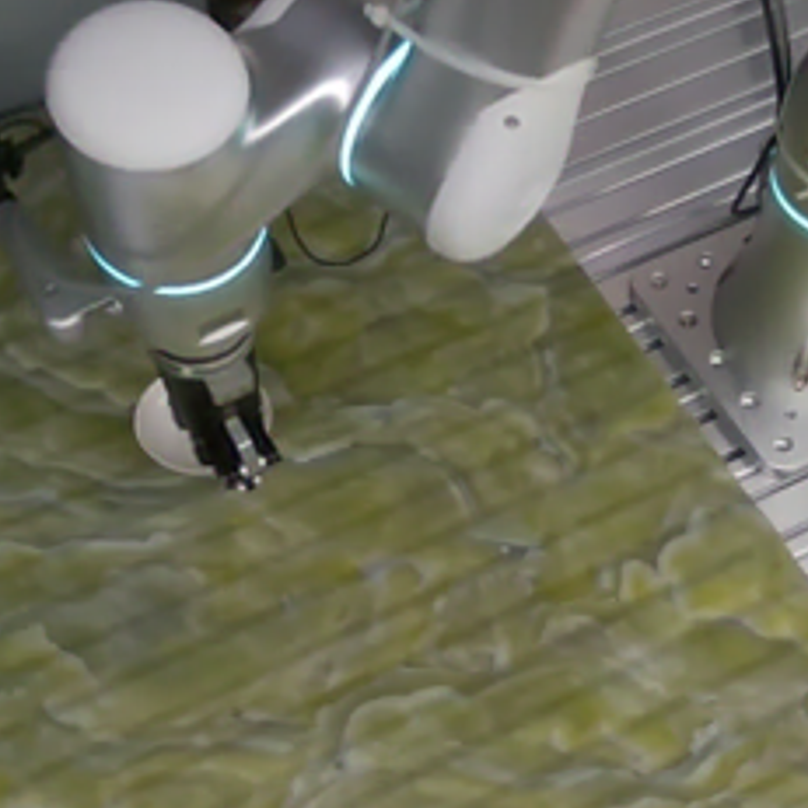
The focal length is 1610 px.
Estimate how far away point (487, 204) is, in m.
0.808
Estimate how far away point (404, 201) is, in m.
0.826
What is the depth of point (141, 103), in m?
0.731
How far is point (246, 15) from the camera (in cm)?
78.6
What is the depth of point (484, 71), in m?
0.769
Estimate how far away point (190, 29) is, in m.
0.739
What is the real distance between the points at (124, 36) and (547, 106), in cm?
20.2
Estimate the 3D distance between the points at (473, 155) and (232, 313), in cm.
19.2
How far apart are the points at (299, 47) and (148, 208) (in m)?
0.108
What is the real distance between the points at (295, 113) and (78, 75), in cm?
11.2
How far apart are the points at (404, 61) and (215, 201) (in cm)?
11.7
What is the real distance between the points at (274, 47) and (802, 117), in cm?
42.5
